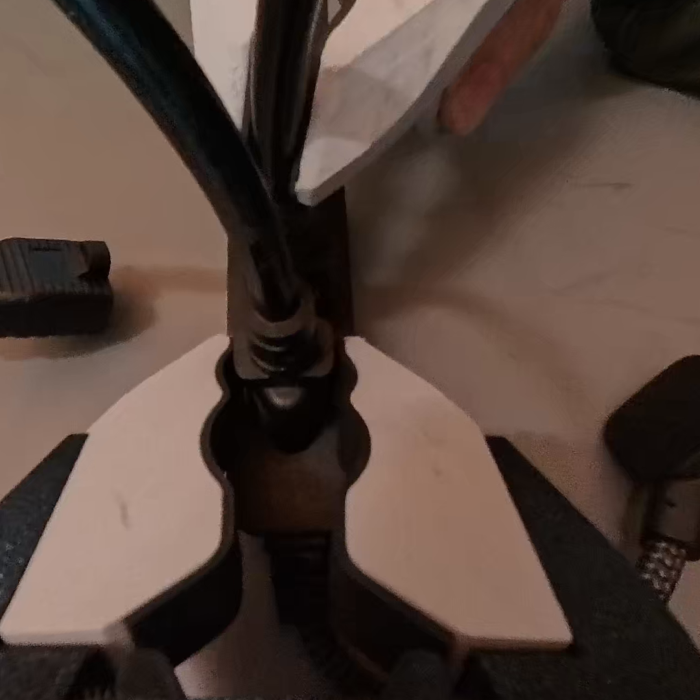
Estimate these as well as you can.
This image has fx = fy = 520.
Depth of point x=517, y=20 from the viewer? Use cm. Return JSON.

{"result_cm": 12.9}

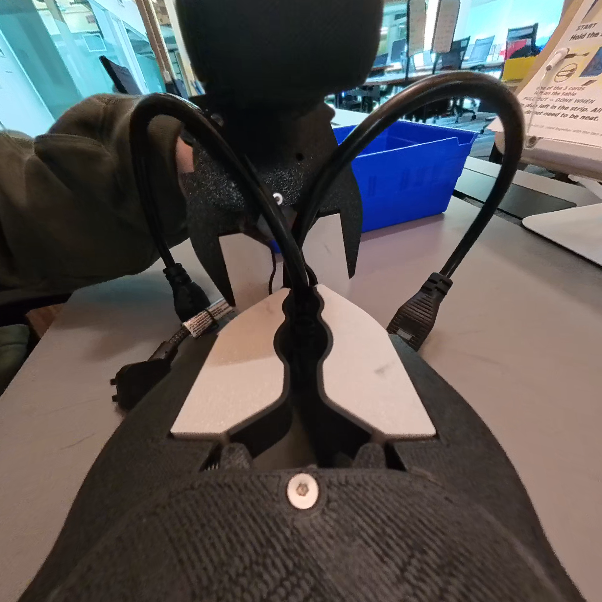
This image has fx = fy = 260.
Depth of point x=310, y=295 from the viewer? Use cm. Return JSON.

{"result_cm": 13.1}

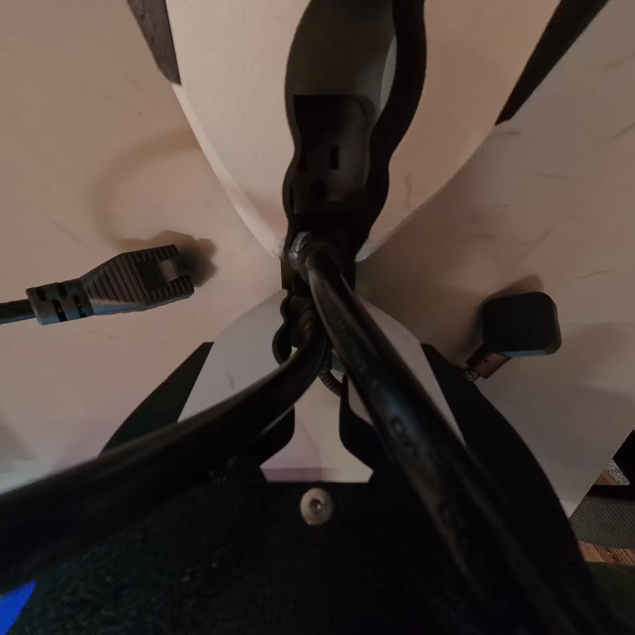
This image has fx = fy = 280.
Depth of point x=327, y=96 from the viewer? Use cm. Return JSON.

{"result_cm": 10.9}

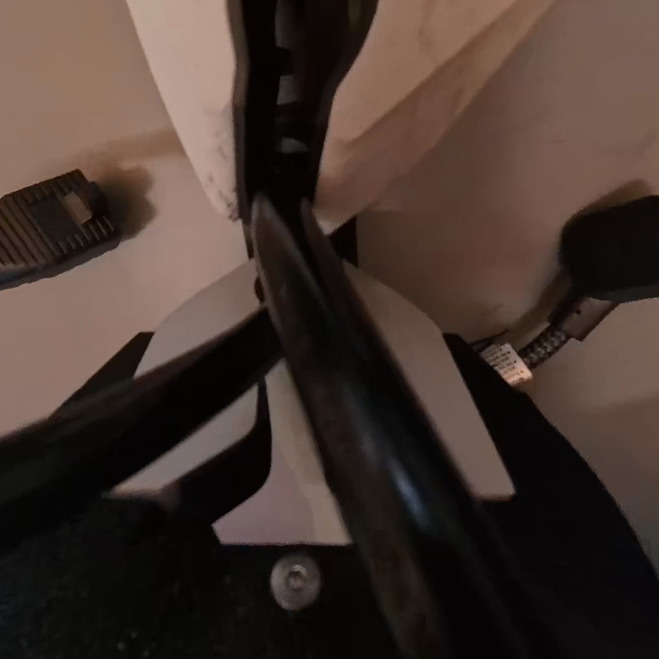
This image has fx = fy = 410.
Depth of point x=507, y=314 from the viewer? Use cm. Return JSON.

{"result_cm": 18.7}

